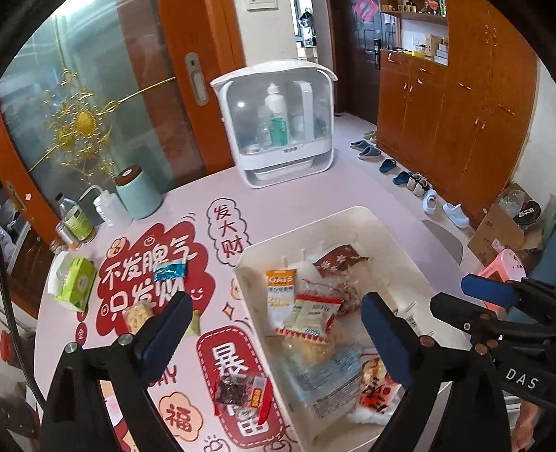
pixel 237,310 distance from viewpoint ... 13.8 in
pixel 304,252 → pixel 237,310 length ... 6.1 in
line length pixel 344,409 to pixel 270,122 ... 21.9 in
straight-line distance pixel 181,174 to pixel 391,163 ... 71.5 in
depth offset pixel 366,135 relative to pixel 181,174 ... 60.4 in
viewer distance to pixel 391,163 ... 70.3 in
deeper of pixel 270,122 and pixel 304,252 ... pixel 270,122
